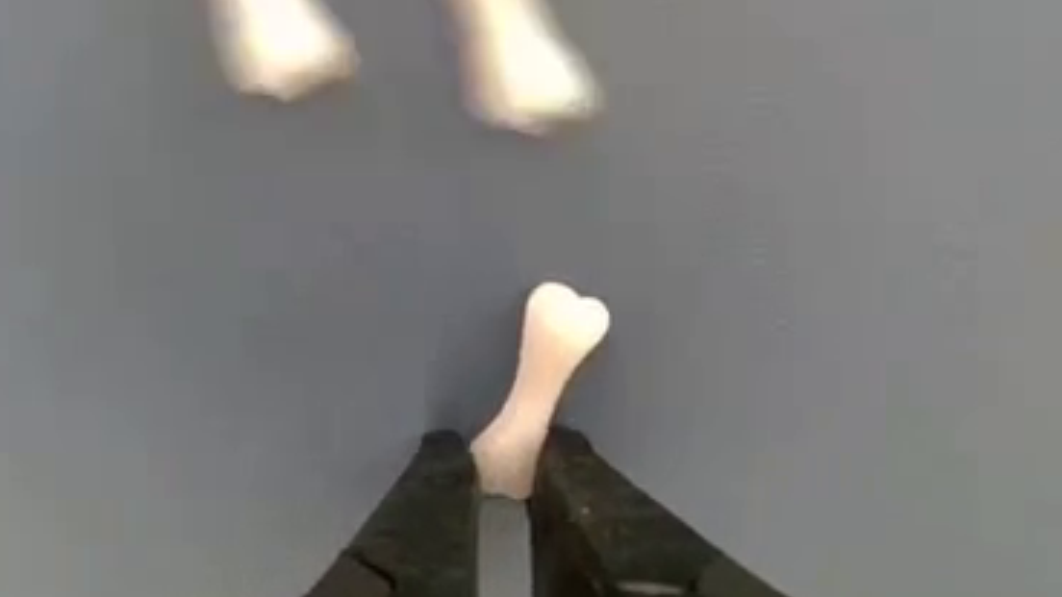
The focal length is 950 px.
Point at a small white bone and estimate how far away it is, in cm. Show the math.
Pixel: (532, 385)
Edge pixels: (489, 491), (576, 296)
Span in pixels = sqrt((576 - 489)**2 + (491 - 296)**2) = 214 px
True span ~ 2.4 cm
Depth = focal length * true span / span in pixels = 950 * 2.4 / 214 = 10.7 cm
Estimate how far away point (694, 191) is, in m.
0.10
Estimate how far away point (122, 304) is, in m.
0.10
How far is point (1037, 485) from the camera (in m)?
0.12
